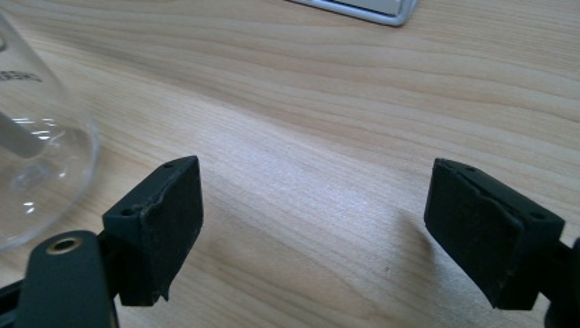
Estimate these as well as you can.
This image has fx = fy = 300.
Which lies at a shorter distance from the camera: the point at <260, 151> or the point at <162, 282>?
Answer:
the point at <162, 282>
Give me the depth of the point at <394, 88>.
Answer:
143 millimeters
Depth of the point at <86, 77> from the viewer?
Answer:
155 millimeters
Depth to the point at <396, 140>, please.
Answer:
127 millimeters
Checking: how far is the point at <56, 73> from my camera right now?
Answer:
159 millimeters
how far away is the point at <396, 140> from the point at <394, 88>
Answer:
31 millimeters
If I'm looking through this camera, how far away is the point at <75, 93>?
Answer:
149 millimeters
